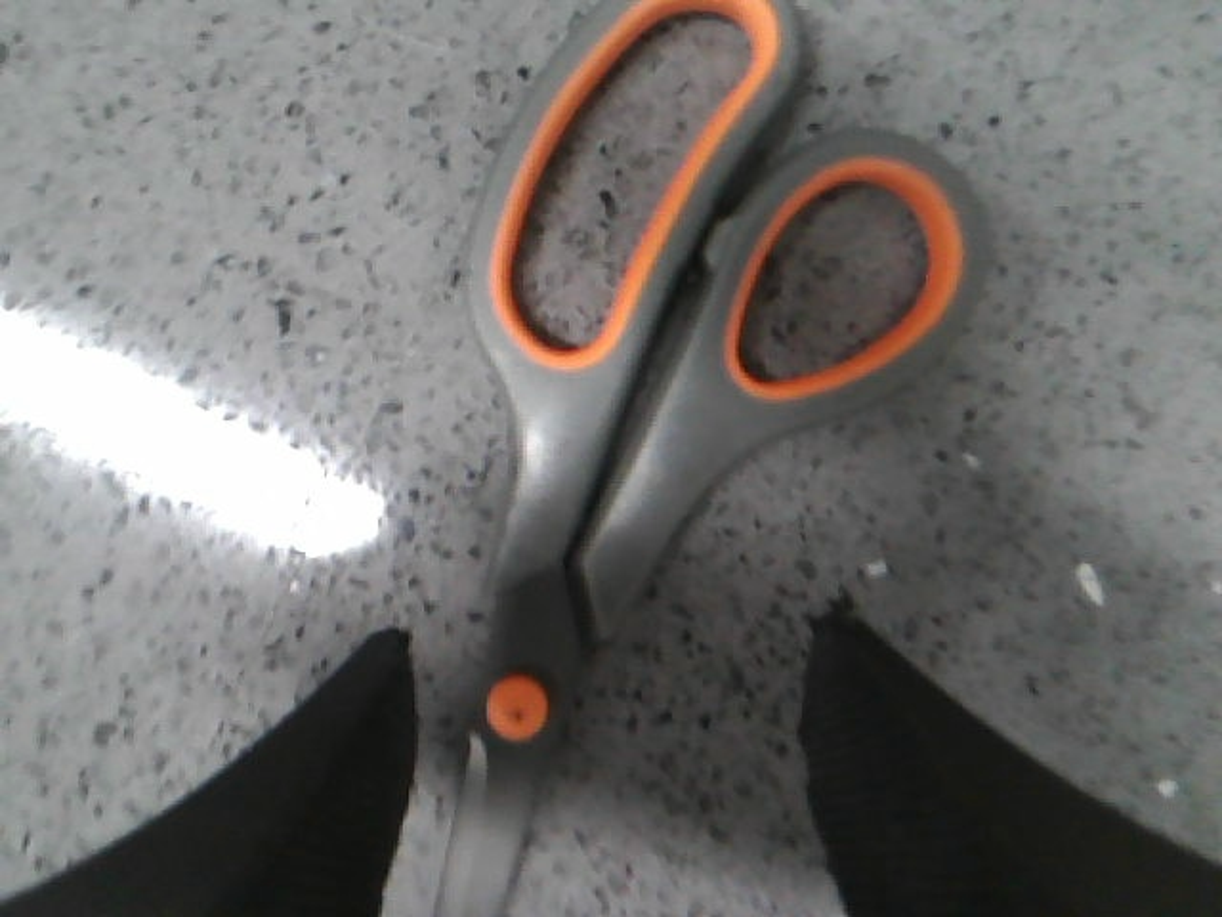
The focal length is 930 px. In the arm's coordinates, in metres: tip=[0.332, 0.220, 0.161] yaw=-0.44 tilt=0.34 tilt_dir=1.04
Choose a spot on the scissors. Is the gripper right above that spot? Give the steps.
Scissors: at (608, 482)
Where the gripper would land: (615, 627)
Gap right in the image ≈ 0.000 m
Gap up in the image ≈ 0.023 m
Image right, in the arm's axes = (cos(yaw), sin(yaw)) = (cos(-0.44), sin(-0.44)) = (0.905, -0.426)
Image up, in the arm's axes = (-sin(yaw), cos(yaw)) = (0.426, 0.905)
Move = gap right × image right + gap up × image up = 0.000 × (0.905, -0.426) + 0.023 × (0.426, 0.905) = (0.010, 0.021) m
Target = tip + move = (0.332, 0.220) + (0.010, 0.021) = (0.342, 0.241) m
Distance to move = √(0.010² + 0.021²) = 0.023 m
Lined up (within 0.02 m)? 0.023 ≥ 0.02, so no
